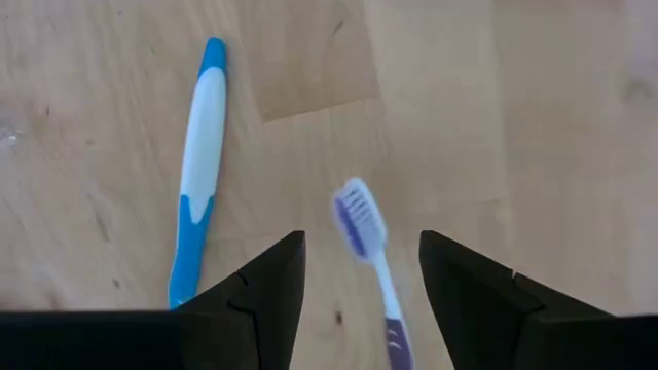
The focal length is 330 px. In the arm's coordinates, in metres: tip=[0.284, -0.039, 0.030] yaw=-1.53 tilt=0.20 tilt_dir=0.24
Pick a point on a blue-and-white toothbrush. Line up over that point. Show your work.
Blue-and-white toothbrush: pixel (197, 163)
Where the gripper would land: (358, 218)
Error right in the picture ≈ -0.064 m
Error up in the picture ≈ 0.025 m
Picture right, in the arm's axes = (cos(yaw), sin(yaw)) = (cos(-1.53), sin(-1.53)) = (0.041, -0.999)
Picture up, in the arm's axes = (-sin(yaw), cos(yaw)) = (0.999, 0.041)
Move = error right × picture right + error up × picture up = -0.064 × (0.041, -0.999) + 0.025 × (0.999, 0.041) = (0.022, 0.065) m
Goal = tip + move = (0.284, -0.039) + (0.022, 0.065) = (0.306, 0.026) m
Distance to move = √(0.022² + 0.065²) = 0.069 m
Lined up before moving (within 0.02 m)? 0.069 ≥ 0.02, so no
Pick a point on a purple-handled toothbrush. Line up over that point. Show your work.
Purple-handled toothbrush: pixel (367, 252)
Where the gripper would land: (358, 218)
Error right in the picture ≈ 0.003 m
Error up in the picture ≈ -0.015 m
Picture right, in the arm's axes = (cos(yaw), sin(yaw)) = (cos(-1.53), sin(-1.53)) = (0.041, -0.999)
Picture up, in the arm's axes = (-sin(yaw), cos(yaw)) = (0.999, 0.041)
Move = error right × picture right + error up × picture up = 0.003 × (0.041, -0.999) + (-0.015) × (0.999, 0.041) = (-0.015, -0.004) m
Goal = tip + move = (0.284, -0.039) + (-0.015, -0.004) = (0.269, -0.043) m
Distance to move = √((-0.015)² + (-0.004)²) = 0.016 m
Lined up before moving (within 0.02 m)? 0.016 < 0.02, so yes
